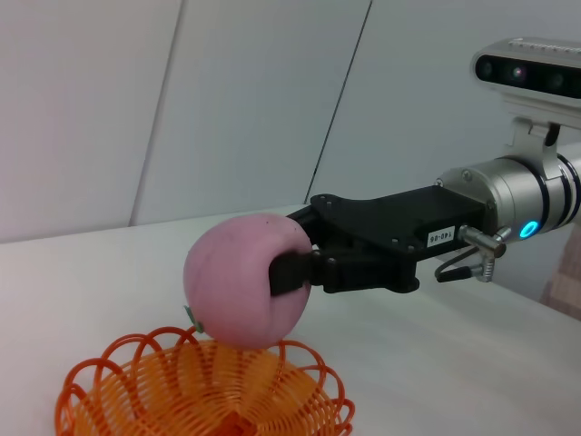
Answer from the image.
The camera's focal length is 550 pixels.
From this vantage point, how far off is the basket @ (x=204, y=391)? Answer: Close to 32.7 cm.
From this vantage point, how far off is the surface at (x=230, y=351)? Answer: Close to 34.8 cm.
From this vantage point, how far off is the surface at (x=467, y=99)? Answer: Close to 81.5 cm.
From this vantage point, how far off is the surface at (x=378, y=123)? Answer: Close to 87.7 cm.
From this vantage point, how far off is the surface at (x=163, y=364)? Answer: Close to 31.4 cm.
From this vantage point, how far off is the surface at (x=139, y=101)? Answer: Close to 53.5 cm.
